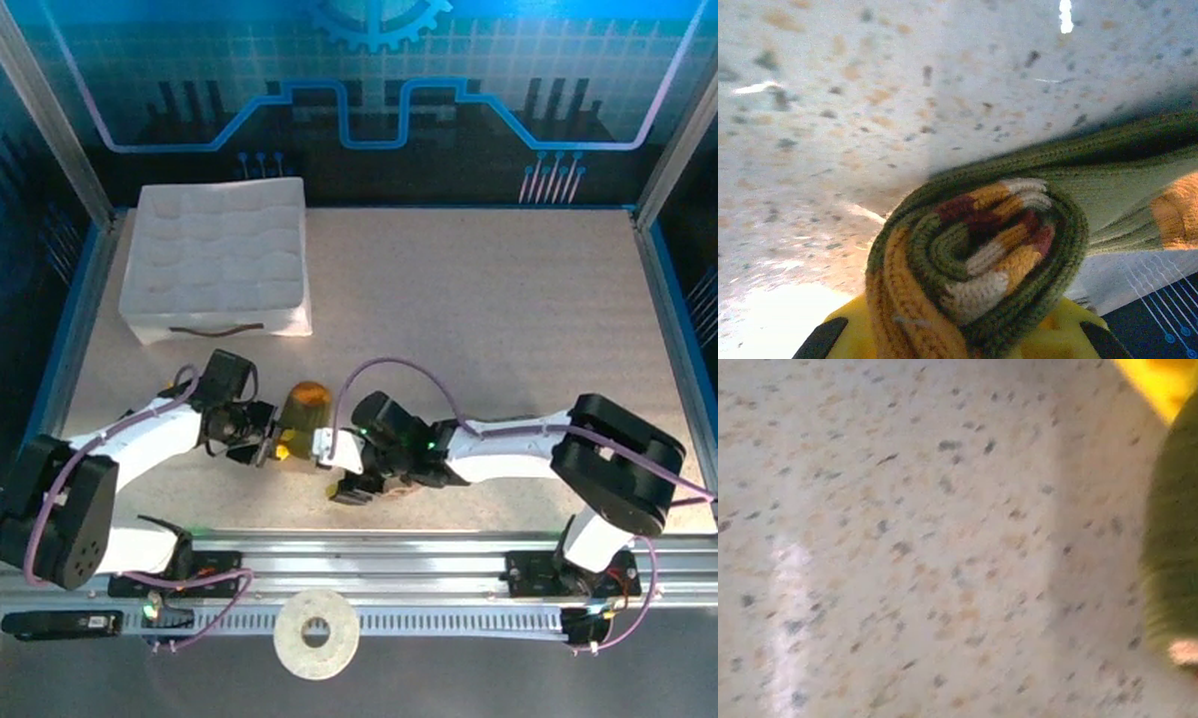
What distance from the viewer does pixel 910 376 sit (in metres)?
0.16

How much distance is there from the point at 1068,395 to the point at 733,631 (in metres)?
0.10

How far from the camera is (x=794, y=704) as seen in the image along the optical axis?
5.21 inches

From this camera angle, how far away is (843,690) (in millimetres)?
133

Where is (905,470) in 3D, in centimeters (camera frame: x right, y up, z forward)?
(-1.3, 1.7, 15.0)

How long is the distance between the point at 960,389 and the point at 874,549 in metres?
0.05

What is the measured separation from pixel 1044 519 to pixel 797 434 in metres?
0.07

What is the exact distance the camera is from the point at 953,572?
0.14 m

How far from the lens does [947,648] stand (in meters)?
0.13

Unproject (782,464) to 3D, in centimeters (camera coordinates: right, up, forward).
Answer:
(-4.4, 1.9, 15.3)

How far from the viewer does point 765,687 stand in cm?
13.4

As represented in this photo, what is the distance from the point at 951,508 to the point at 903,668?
0.04m

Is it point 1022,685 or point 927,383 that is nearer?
point 1022,685

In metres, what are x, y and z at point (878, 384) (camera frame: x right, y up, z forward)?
(-0.021, 0.041, 0.159)

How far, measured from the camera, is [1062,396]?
154 mm

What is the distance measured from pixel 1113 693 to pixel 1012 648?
0.082 feet

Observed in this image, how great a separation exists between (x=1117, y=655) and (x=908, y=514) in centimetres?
6.1

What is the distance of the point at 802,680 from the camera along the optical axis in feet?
0.44

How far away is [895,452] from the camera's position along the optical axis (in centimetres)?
15.2

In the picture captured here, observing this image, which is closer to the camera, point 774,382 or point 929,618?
point 929,618
